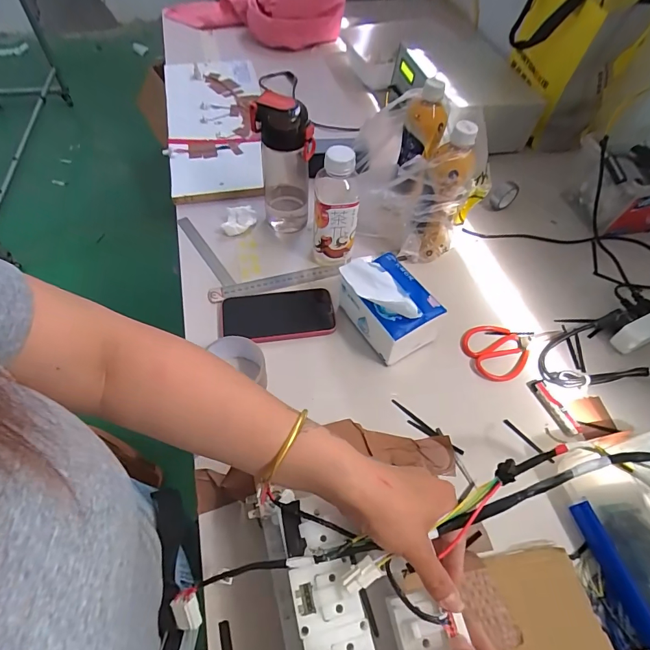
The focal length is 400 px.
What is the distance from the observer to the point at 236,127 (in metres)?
0.833

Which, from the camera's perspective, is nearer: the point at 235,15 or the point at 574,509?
the point at 574,509

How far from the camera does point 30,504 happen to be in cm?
17.2

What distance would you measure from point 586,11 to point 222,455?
1.026 meters

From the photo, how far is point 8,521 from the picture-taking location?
0.541 ft

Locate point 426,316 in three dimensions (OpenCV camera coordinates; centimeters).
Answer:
(13.0, -1.1, 51.5)

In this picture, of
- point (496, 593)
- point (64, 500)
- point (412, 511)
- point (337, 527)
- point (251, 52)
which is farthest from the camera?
point (251, 52)

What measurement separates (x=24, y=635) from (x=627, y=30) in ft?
3.711

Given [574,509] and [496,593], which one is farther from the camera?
[574,509]

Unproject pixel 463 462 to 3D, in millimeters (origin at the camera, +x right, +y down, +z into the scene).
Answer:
(168, 167, 488)

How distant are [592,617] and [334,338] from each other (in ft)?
1.349

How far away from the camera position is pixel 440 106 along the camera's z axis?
62.8 cm

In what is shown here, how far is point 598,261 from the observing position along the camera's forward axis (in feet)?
2.326

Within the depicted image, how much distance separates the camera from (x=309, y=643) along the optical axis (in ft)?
0.965

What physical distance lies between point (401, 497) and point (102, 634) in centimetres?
19.5

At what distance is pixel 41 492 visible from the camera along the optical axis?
0.179 m

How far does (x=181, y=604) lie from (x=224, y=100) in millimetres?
918

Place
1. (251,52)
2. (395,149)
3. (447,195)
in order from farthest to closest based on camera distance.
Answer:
(251,52) > (395,149) > (447,195)

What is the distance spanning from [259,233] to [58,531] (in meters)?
0.568

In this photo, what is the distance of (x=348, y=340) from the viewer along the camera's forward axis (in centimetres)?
57.6

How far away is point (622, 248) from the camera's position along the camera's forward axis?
2.417 feet

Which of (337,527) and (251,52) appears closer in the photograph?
(337,527)

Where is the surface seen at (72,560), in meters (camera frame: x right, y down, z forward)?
(-0.112, 0.105, 0.178)
